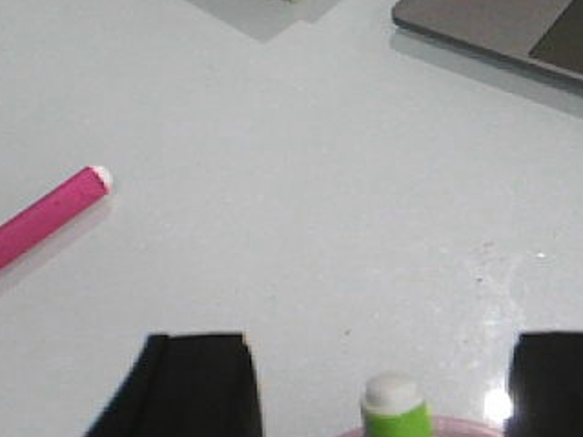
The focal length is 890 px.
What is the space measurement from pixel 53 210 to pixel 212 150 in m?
0.080

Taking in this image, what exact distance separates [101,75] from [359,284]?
203 millimetres

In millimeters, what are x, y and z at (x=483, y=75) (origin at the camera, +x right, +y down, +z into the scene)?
(100, -74, 457)

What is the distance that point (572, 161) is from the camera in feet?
1.343

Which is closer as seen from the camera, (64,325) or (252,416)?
(252,416)

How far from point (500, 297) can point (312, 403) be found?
0.088 meters

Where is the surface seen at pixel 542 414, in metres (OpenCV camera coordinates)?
(0.027, 0.021, 0.098)

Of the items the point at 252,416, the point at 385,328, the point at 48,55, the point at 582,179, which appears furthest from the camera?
the point at 48,55

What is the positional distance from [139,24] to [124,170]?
120 mm

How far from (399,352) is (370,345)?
12mm

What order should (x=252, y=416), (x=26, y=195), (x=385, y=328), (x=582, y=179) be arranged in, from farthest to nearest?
(x=26, y=195) → (x=582, y=179) → (x=385, y=328) → (x=252, y=416)

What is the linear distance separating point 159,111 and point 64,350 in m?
0.143

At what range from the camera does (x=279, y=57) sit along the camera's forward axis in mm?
483

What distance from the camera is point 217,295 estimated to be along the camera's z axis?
380 millimetres

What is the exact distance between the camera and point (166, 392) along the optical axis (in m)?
0.104

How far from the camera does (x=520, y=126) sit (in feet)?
1.405

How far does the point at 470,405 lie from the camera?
333 mm

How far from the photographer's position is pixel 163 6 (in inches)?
20.78

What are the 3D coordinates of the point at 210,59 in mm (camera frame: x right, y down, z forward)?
(-44, -87, 489)

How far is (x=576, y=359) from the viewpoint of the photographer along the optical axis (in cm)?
10.8

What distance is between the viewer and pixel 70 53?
19.86 inches

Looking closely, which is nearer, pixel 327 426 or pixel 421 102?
pixel 327 426

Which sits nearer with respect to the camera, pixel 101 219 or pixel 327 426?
pixel 327 426
